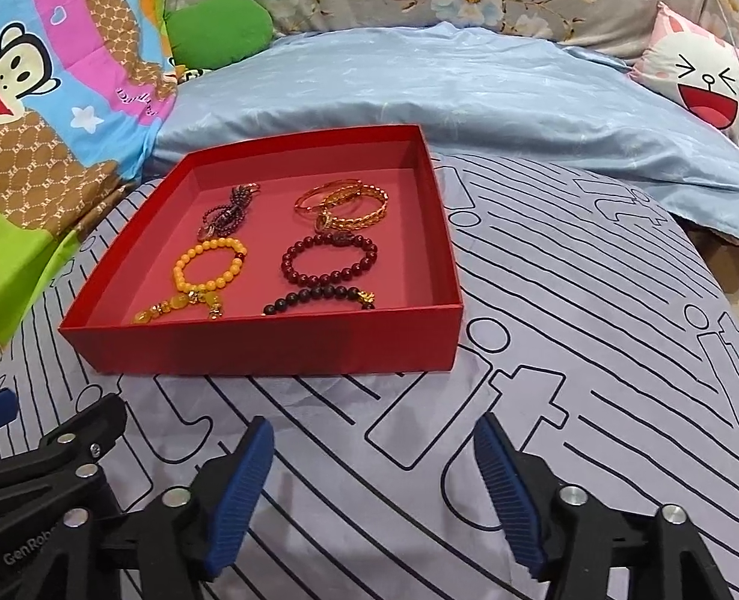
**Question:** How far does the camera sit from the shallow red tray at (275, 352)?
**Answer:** 18.1 centimetres or so.

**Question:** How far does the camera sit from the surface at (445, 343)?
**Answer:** 17.3 centimetres or so.

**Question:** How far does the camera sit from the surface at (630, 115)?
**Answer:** 45.2 centimetres or so.

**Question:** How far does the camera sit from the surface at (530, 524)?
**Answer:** 6.3 centimetres or so.

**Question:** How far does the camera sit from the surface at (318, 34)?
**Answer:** 96.6 centimetres or so.

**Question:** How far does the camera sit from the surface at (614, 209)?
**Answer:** 29.6 centimetres or so.

